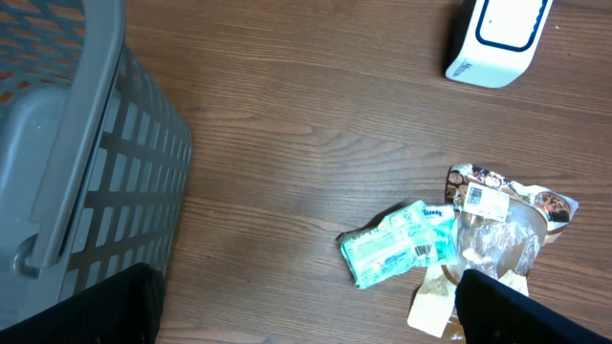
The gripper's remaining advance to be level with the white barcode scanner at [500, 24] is 0.346 m.
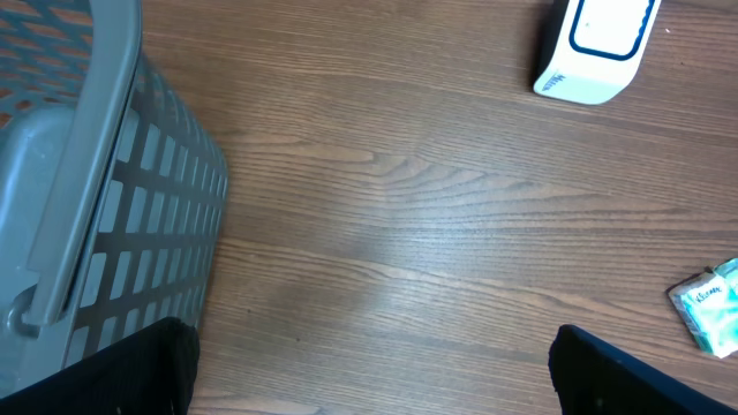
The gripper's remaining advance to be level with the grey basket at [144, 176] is 0.122 m.
